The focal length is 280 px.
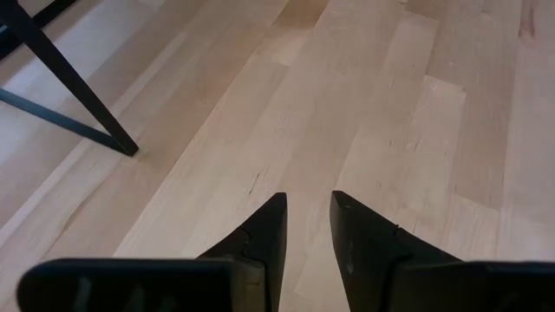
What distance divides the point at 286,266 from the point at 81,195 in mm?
188

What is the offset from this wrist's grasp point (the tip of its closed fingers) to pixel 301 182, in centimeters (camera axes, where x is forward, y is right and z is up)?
(14.8, 0.9, -0.2)

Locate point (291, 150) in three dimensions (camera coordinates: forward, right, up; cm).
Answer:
(27.2, 1.1, 0.8)

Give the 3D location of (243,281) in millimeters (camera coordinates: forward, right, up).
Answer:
(43, -6, -19)

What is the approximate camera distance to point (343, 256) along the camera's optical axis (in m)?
0.09

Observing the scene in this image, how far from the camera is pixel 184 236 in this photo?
9.15 inches

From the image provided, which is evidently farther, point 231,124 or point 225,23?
point 225,23

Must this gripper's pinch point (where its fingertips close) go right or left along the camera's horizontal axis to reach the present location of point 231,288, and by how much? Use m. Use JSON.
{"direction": "left", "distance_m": 0.017}

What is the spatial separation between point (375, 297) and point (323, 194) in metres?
0.19

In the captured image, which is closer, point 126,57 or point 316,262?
point 316,262

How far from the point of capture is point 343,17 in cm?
36.2

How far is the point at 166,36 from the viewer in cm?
33.5

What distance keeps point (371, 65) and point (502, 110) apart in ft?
0.49

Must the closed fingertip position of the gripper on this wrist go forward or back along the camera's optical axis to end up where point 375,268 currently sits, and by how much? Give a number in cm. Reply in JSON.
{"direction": "back", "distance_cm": 4.4}

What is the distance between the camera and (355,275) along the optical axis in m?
0.08

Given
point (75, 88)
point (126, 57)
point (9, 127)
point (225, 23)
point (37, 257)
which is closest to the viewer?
point (75, 88)

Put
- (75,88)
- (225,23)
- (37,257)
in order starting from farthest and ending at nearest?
(225,23) > (37,257) > (75,88)

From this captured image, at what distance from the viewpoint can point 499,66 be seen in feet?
1.09

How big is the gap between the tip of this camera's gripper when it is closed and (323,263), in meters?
0.14

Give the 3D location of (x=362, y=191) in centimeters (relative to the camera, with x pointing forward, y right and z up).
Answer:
(25.6, 7.5, -2.9)

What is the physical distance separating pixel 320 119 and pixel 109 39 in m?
0.27

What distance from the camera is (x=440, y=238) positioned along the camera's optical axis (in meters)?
0.24

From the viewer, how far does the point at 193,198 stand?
0.25 metres

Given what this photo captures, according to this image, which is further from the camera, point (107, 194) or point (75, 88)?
point (107, 194)

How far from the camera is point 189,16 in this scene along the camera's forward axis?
1.155 ft

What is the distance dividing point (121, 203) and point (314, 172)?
0.17m

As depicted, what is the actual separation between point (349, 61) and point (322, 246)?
21.3 cm
